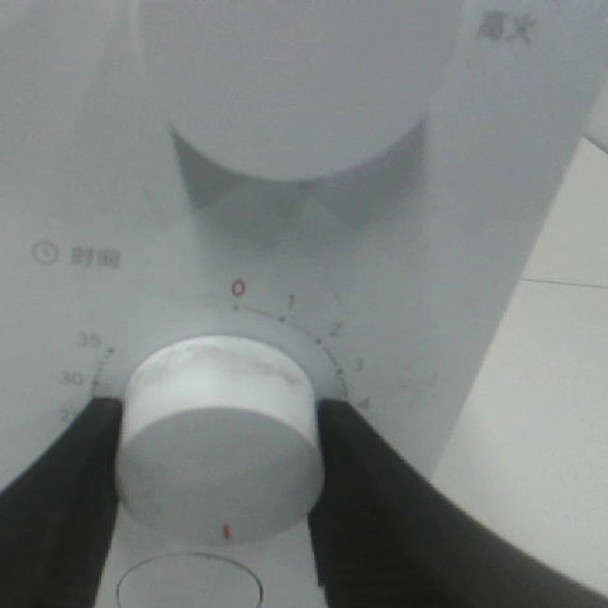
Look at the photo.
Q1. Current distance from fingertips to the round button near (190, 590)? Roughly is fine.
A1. 5 cm

